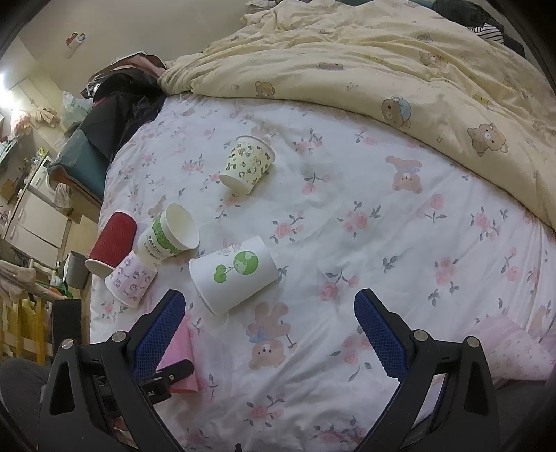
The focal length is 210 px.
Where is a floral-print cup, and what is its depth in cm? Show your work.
Location: (252, 156)
Edges: (230, 153), (261, 177)
Apparent size = √((261 - 230)² + (177 - 153)²) = 39 px
Actual size ≈ 5.8 cm
Depth = focal length × actual size / apparent size = 210 × 5.8 / 39 = 31.2 cm
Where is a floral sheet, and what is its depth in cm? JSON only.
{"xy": [356, 206], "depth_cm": 24.9}
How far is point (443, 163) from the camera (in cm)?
21.5
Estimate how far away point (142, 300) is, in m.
0.29
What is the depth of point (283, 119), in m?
0.36
